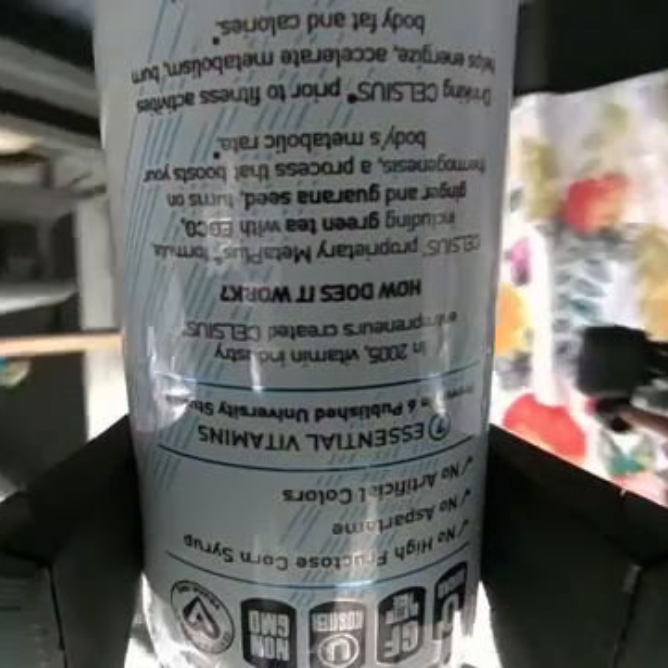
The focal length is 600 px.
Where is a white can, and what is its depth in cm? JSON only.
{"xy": [297, 318], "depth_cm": 6.8}
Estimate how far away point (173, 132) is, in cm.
6.9
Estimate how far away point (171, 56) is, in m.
0.067
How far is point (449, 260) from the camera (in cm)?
7.1
